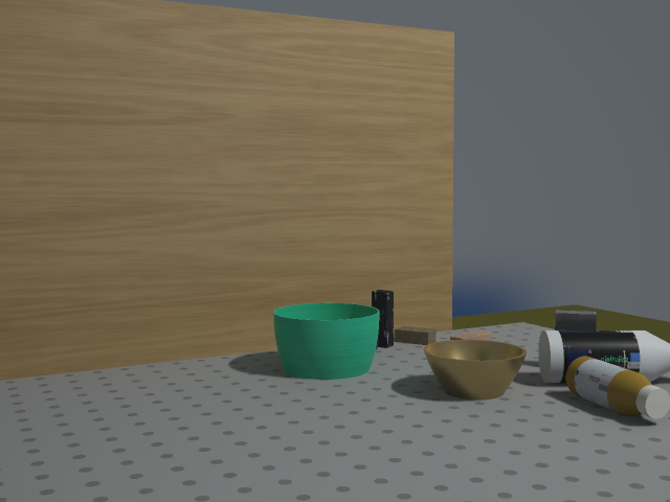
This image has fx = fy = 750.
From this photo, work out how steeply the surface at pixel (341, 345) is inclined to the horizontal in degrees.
83°
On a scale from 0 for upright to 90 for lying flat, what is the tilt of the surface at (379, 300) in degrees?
0°
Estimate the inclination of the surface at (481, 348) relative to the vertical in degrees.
21°
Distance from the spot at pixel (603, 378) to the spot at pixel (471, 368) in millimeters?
134 mm
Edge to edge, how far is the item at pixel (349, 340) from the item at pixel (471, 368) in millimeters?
79 mm
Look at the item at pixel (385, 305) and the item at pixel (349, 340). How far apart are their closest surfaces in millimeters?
80 mm
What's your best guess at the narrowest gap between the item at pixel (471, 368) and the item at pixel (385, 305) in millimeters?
191 mm
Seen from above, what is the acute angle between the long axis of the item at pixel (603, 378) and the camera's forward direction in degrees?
19°
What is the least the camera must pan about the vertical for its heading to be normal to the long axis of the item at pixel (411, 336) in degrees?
30°
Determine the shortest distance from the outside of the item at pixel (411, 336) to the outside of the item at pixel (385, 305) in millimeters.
25 mm
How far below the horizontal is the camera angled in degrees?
5°
